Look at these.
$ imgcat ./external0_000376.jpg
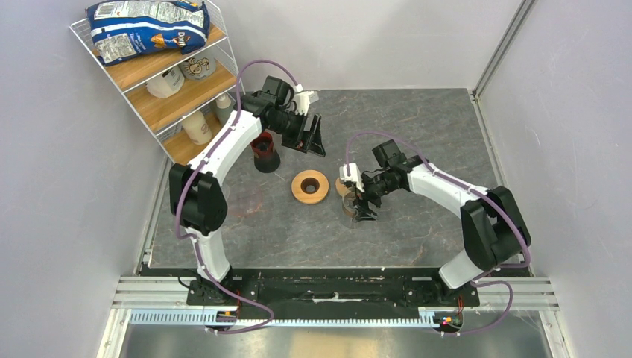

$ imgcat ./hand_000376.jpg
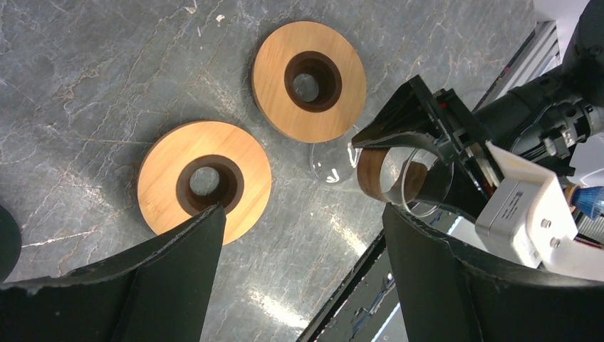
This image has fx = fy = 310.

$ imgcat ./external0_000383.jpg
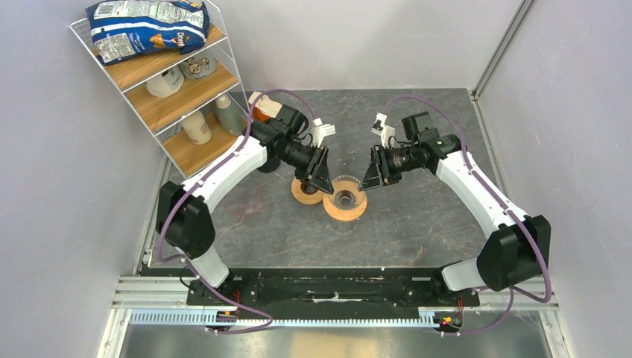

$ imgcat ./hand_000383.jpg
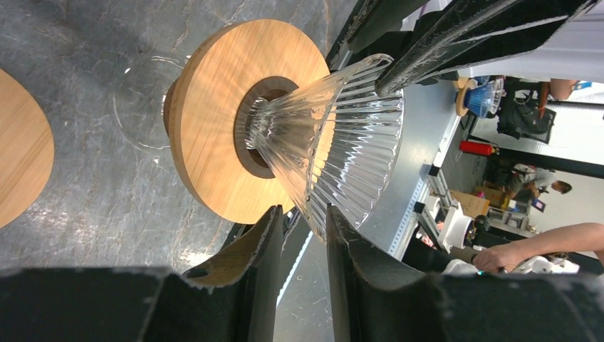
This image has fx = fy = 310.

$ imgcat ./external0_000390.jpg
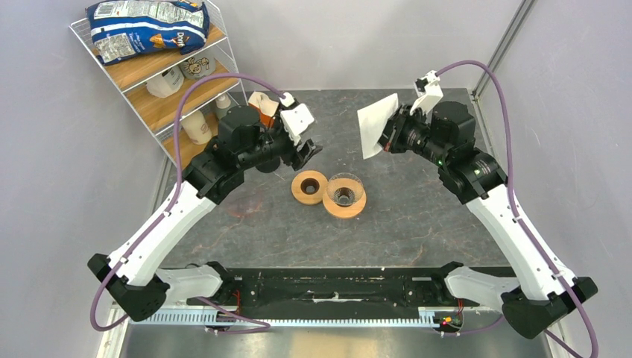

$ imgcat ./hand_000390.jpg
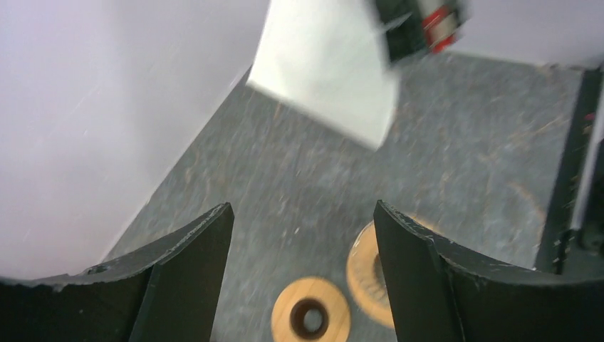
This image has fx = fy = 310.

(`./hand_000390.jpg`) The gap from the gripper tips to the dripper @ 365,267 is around 23.7 centimeters.
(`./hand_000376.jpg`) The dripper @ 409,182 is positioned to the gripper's right.
